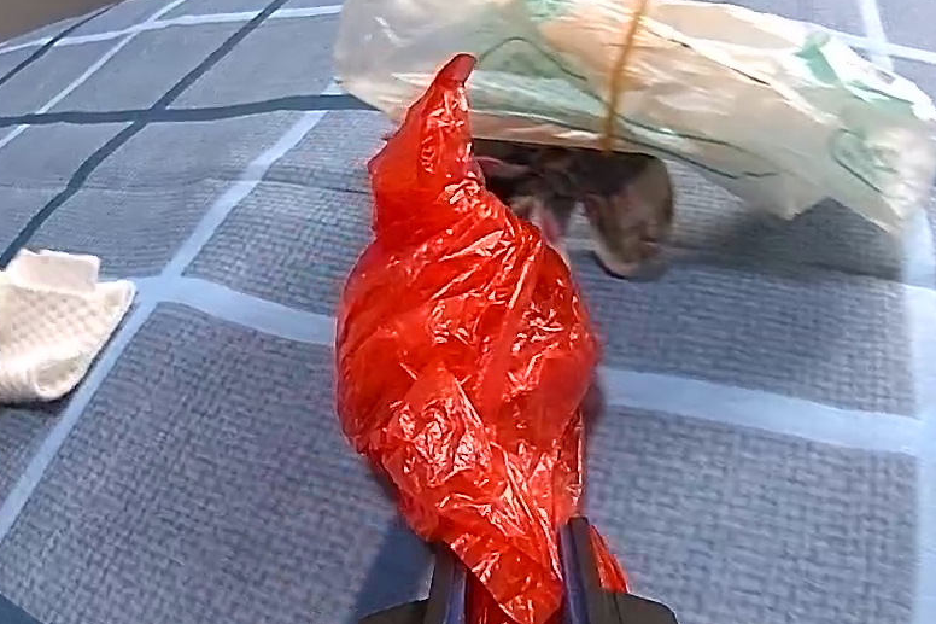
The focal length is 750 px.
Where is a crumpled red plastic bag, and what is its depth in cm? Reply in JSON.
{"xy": [466, 343], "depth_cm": 12.5}
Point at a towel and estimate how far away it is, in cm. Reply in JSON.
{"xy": [44, 343], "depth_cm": 18.6}
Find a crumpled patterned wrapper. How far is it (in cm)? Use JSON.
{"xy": [622, 210], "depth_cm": 18.0}
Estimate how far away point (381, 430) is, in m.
0.123
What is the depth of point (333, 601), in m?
0.138
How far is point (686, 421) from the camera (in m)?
0.157
